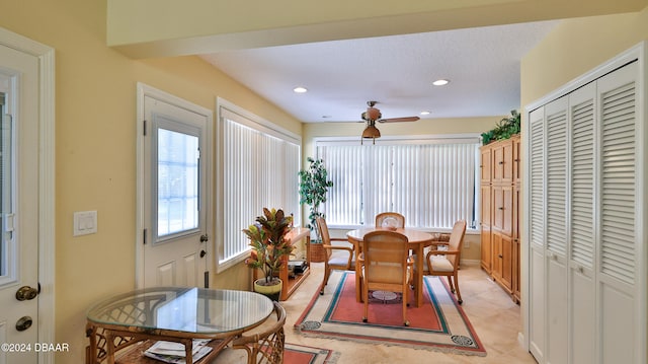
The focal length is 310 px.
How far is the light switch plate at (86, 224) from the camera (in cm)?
173.8
